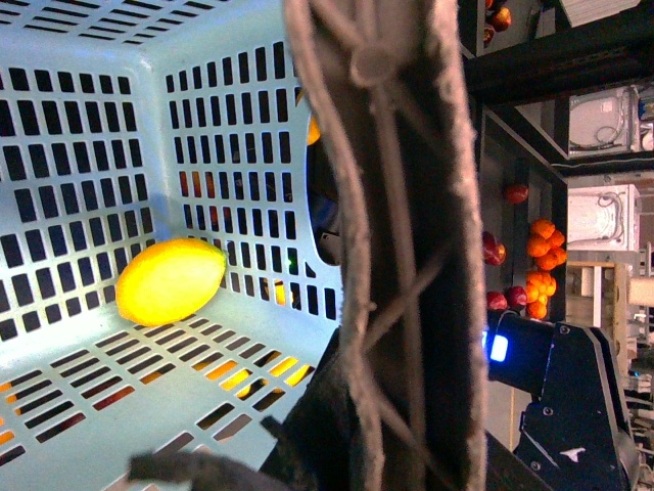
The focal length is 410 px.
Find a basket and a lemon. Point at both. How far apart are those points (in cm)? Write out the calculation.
Basket: at (153, 123), depth ≈ 31.6 cm
Lemon: at (169, 281), depth ≈ 30.5 cm
Difference in the image plane ≈ 12.3 cm
Depth difference = 31.6 - 30.5 = 1.1 cm
Distance = √(difference in the image plane² + depth difference²) = √(12.3² + 1.1²) = 12.3 cm
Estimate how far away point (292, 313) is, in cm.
31.0
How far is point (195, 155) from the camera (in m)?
0.318
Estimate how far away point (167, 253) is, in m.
0.303
